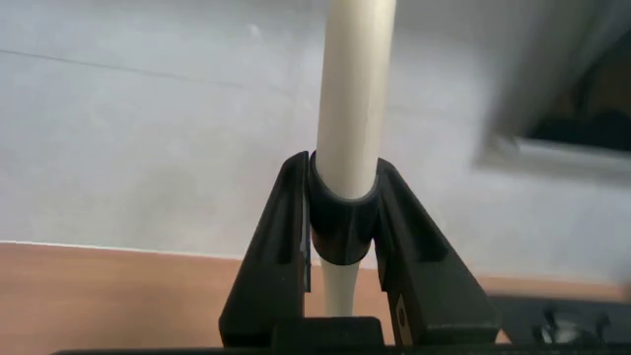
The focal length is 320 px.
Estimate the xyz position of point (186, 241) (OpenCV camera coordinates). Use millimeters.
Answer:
(-212, 98, 530)

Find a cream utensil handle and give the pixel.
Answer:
(352, 89)

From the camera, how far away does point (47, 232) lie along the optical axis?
1.633ft

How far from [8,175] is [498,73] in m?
0.72

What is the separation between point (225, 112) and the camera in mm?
453

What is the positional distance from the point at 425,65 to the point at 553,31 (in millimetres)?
183

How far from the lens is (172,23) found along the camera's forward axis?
1.273 feet

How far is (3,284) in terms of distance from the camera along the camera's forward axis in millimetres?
472

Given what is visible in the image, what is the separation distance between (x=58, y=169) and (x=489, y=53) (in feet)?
2.11

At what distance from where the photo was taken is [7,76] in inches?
15.40

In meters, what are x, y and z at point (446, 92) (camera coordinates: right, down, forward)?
(0.194, -0.133, 0.474)

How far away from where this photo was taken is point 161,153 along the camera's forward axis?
471 mm

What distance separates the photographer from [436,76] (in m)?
0.46

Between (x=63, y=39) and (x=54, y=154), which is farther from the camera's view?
(x=54, y=154)

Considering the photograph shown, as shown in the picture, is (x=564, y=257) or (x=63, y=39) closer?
(x=63, y=39)

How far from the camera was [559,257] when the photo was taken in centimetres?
65.1

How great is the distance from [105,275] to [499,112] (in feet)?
2.17

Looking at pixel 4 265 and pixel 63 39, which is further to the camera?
pixel 4 265
